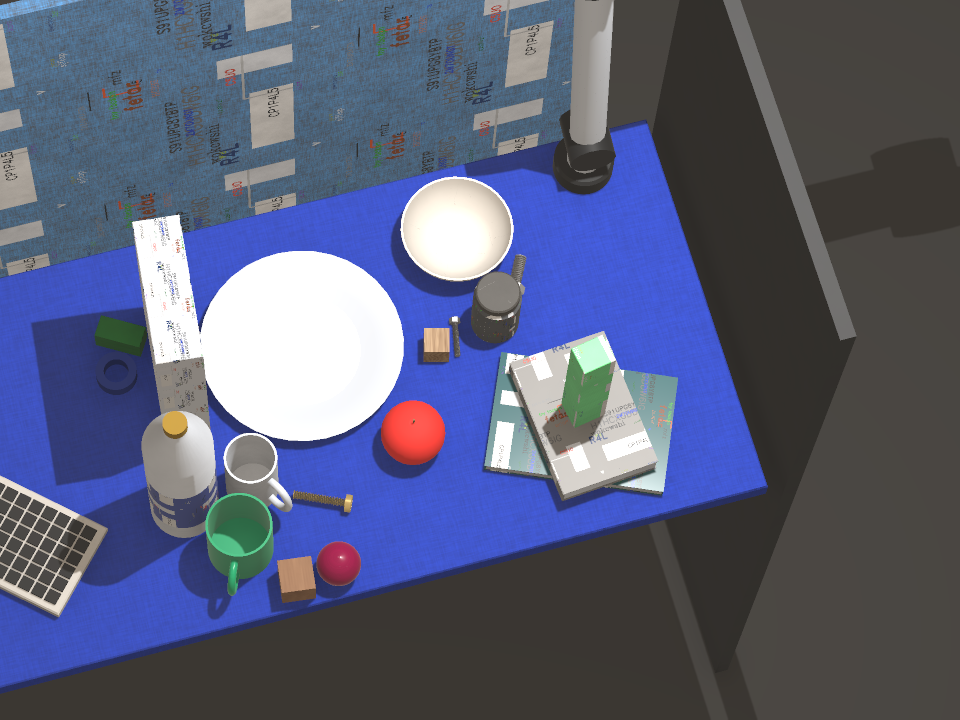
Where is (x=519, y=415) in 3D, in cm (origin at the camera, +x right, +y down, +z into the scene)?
(5.1, 7.2, 451.0)

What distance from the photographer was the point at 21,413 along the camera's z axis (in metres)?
4.50

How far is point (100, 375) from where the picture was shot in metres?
4.50

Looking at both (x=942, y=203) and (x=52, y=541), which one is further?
(x=942, y=203)

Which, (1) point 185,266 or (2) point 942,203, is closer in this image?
(1) point 185,266

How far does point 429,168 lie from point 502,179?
2.140 feet

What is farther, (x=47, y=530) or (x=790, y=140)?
(x=790, y=140)

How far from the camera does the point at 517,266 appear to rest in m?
4.58

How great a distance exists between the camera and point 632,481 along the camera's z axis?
4484mm

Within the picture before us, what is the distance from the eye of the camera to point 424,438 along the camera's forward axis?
443.6cm

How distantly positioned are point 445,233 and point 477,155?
699mm

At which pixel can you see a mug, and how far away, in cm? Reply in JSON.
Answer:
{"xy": [254, 470], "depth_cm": 448.1}

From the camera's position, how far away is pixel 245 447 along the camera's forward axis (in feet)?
14.52

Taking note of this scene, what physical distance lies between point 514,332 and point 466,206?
189mm

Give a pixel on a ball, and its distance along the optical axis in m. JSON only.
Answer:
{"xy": [338, 563], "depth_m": 4.387}

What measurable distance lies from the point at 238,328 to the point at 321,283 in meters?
0.12

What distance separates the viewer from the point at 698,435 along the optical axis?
14.853 feet

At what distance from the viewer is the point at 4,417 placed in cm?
449.8

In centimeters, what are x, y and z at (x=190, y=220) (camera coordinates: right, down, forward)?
(-43.4, -20.9, 521.5)
